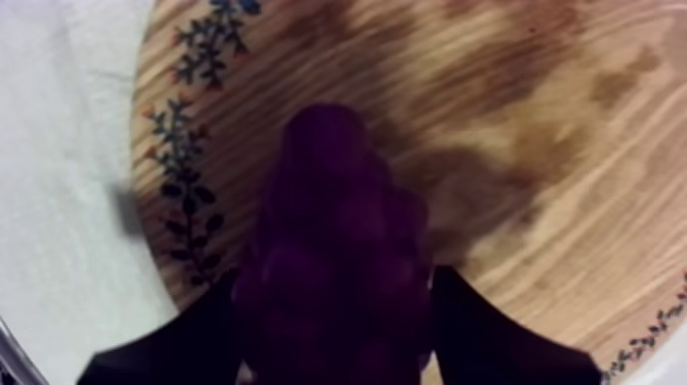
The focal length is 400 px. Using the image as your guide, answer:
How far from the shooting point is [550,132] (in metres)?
0.133

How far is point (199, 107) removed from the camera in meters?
0.116

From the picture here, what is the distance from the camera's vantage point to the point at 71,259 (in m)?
0.138

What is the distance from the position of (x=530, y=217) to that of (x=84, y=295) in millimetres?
194

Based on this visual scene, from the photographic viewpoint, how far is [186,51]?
0.108m

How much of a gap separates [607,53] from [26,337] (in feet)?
1.014

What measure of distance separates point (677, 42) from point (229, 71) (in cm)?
17.8

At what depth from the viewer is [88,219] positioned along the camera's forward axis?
5.18 inches

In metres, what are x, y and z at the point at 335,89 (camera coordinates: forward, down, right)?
(0.120, -0.032, -0.006)

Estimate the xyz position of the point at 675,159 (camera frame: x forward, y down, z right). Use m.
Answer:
(0.140, -0.016, 0.149)

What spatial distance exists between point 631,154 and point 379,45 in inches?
4.53

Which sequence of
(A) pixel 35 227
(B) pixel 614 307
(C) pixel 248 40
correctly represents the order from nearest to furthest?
(C) pixel 248 40 < (A) pixel 35 227 < (B) pixel 614 307

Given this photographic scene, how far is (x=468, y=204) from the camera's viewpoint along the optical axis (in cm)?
14.1

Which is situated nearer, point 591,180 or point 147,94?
point 147,94

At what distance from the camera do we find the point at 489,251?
0.491 ft

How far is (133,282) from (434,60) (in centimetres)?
14.3

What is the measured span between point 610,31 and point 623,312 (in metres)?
0.142

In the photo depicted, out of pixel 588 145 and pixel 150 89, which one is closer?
pixel 150 89

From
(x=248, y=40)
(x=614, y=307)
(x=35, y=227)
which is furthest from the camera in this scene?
(x=614, y=307)

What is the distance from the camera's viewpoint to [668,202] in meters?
0.148

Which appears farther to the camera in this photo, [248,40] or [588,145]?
[588,145]

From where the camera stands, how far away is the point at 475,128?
131 millimetres

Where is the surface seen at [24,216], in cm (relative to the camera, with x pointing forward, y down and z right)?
(12.8, 1.0, -14.4)
